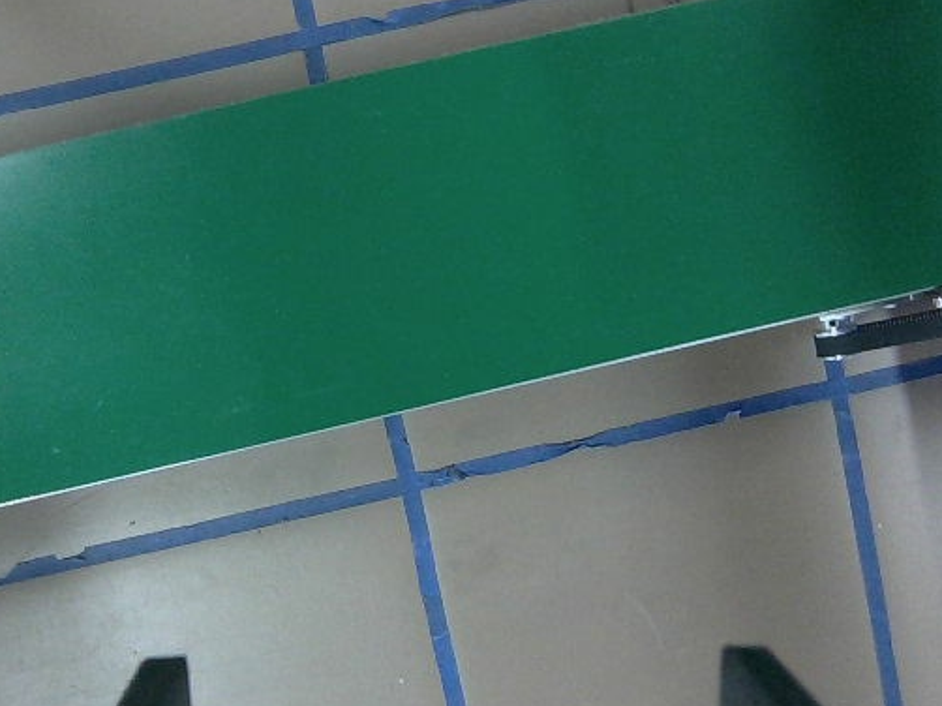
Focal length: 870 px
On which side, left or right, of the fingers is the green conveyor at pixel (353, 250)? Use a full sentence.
To grasp the green conveyor at pixel (353, 250), the jaws have to slide left.
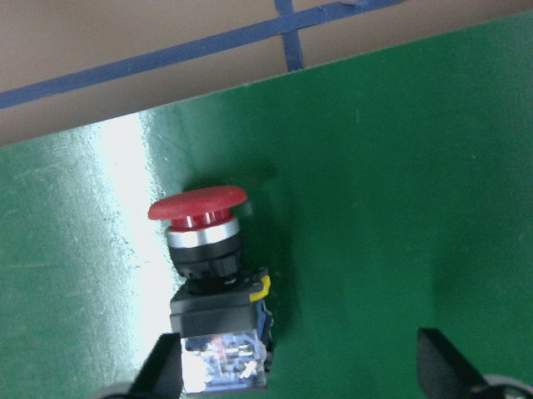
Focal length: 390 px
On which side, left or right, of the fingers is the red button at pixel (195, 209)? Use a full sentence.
To grasp the red button at pixel (195, 209), the jaws have to slide left.
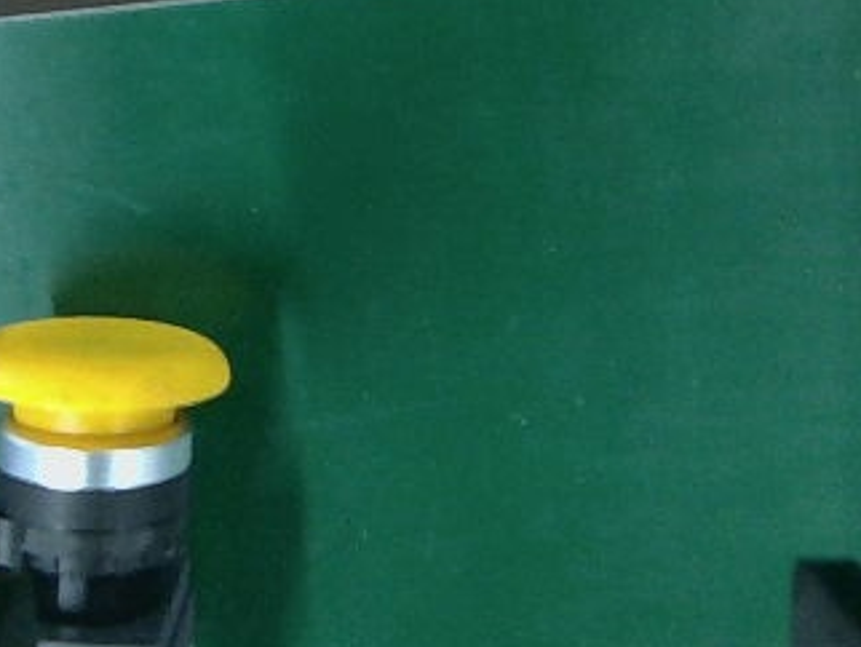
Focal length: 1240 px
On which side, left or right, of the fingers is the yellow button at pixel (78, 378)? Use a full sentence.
To grasp the yellow button at pixel (78, 378), the jaws have to slide left.
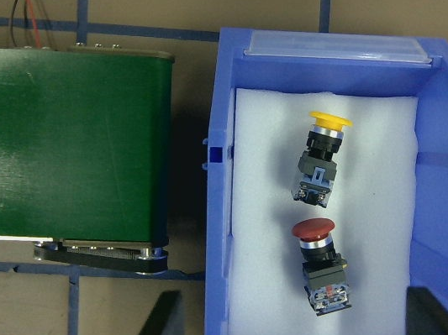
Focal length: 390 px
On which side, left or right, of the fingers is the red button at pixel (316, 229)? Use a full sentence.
To grasp the red button at pixel (316, 229), the jaws have to slide right.
